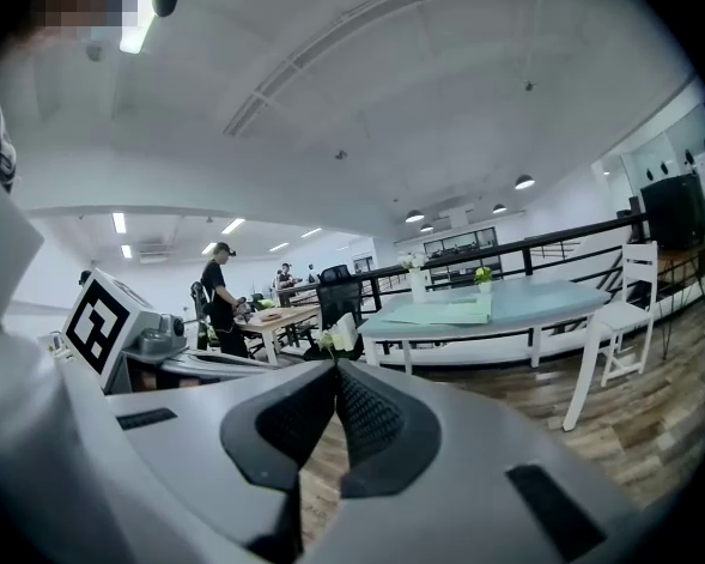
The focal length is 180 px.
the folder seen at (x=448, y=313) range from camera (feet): 2.7
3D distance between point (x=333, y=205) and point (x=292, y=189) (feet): 3.5
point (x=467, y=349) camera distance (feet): 5.3
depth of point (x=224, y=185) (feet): 6.3
